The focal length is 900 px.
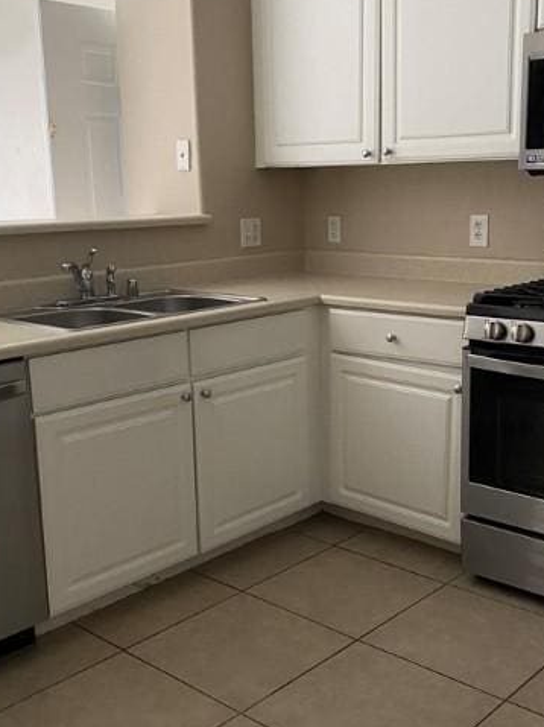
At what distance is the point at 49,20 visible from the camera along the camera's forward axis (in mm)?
3669

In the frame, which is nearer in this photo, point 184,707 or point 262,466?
point 184,707

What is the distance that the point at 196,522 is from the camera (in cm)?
279

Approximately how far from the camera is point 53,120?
376 cm

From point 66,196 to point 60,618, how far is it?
6.52 ft

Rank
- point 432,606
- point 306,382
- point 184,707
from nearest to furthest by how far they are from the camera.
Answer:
point 184,707
point 432,606
point 306,382

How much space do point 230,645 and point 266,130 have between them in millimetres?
1974

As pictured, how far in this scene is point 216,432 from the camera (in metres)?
2.81

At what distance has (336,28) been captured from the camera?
316 cm

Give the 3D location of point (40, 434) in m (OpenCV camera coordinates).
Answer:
(-0.60, 0.18, 2.34)

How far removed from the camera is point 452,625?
249 centimetres

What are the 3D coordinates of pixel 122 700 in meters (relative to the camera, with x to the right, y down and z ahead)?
(-0.37, 0.82, 2.20)

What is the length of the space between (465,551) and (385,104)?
1.50 meters

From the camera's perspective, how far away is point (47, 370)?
2.34 meters

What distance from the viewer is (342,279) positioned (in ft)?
11.7

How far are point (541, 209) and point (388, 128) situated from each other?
1.93 feet

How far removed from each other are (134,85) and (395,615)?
222cm

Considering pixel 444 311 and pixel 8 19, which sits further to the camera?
pixel 8 19

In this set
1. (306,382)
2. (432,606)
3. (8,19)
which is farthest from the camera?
(8,19)

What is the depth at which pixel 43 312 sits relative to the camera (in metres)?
2.86

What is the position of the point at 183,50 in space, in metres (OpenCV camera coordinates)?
(-0.32, -1.14, 3.35)

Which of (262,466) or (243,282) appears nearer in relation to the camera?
(262,466)

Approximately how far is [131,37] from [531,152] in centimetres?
168
